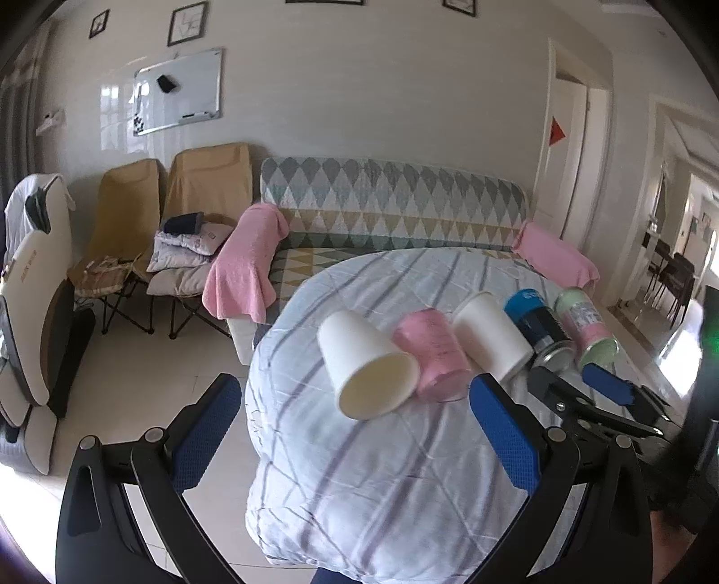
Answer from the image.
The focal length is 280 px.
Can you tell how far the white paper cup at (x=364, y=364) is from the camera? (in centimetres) Approximately 18.9 cm.
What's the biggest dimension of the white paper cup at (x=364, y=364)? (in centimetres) I make the white paper cup at (x=364, y=364) about 9.3 cm.
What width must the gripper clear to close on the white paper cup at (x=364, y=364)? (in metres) Probably around 0.061 m.
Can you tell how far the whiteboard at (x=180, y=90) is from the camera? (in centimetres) That's 94.8 cm.
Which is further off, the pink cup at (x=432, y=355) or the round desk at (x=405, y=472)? It would be the pink cup.
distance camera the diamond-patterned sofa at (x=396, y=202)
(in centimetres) It's about 131.0 cm away.
